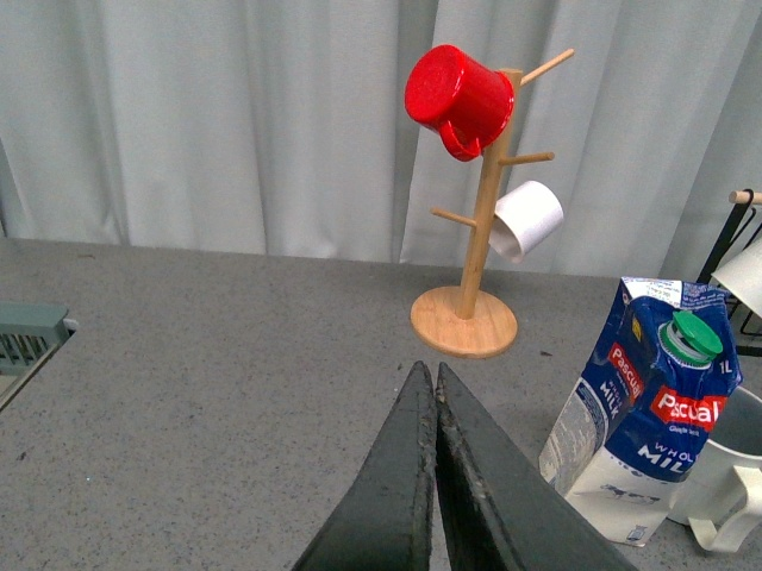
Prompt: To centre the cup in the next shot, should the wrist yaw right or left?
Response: right

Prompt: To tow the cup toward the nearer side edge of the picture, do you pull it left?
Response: no

